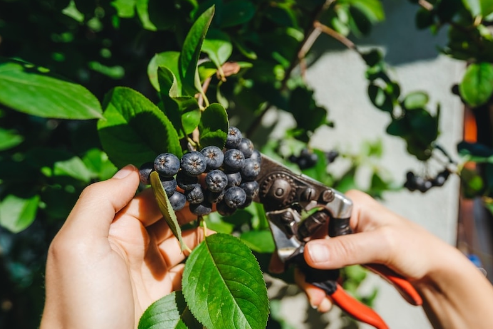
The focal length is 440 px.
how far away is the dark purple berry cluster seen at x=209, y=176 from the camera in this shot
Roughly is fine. roughly 260 millimetres
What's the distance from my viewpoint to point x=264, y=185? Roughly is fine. roughly 316 millimetres
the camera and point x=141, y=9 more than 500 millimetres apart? nope
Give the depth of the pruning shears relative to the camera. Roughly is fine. roughly 344 millimetres
